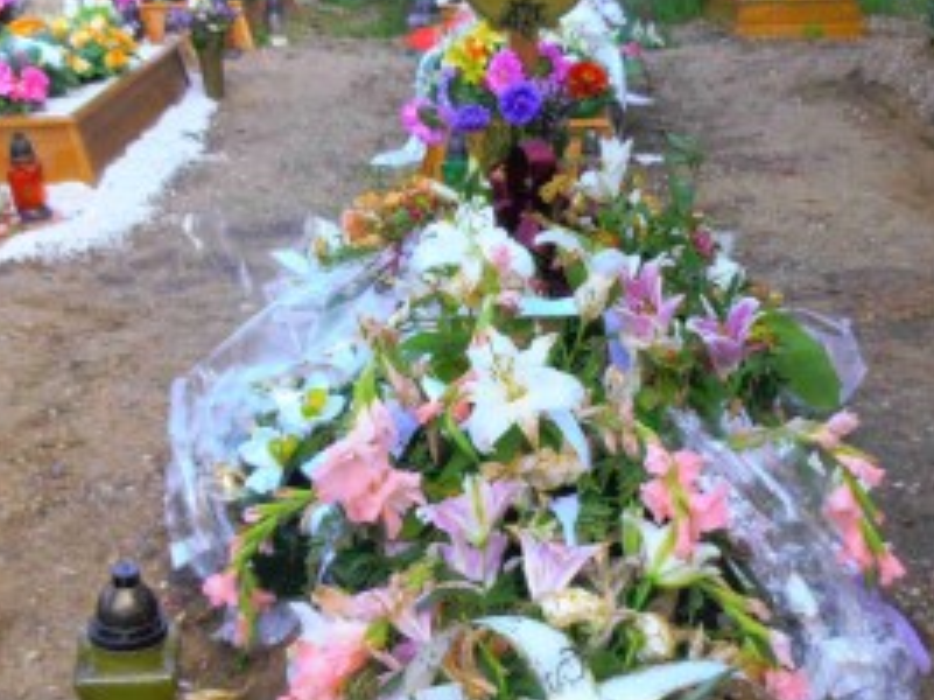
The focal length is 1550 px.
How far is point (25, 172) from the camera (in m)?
5.056
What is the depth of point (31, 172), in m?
5.056
